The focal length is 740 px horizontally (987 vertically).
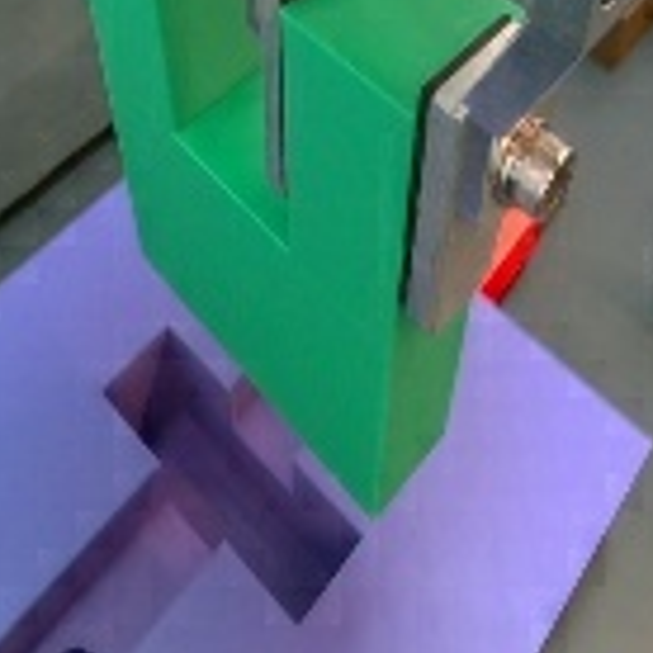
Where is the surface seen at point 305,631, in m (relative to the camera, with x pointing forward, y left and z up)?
(0.239, 0.007, -0.075)

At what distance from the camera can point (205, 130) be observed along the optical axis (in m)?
0.184

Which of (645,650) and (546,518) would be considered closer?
(546,518)

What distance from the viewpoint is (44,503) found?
0.845 feet

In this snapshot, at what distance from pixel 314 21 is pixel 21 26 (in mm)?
319

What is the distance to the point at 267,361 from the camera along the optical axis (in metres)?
0.198

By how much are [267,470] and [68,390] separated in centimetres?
7.9

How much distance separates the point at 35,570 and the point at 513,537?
6.43 inches

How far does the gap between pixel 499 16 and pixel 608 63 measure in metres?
0.382

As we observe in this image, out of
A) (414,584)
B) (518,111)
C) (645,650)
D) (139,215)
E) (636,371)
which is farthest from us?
(636,371)

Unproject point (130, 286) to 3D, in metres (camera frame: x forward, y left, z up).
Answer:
(0.306, 0.081, 0.012)

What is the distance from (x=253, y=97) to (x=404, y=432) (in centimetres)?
7.4

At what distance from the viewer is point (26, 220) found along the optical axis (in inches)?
15.56

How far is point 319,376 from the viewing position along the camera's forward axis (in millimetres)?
180

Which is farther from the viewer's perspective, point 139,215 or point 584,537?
point 584,537

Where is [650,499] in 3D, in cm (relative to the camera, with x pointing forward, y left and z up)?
(32.6, -14.4, -5.8)

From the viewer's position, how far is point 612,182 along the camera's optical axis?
424 millimetres

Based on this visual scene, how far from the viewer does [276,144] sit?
0.151 metres

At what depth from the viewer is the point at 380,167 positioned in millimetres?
129

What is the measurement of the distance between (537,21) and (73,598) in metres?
0.218

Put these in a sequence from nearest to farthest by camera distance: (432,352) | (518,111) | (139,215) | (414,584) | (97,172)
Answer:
(518,111) → (432,352) → (139,215) → (414,584) → (97,172)

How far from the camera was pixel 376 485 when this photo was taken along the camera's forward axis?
0.183 meters

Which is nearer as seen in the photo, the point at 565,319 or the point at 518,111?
the point at 518,111
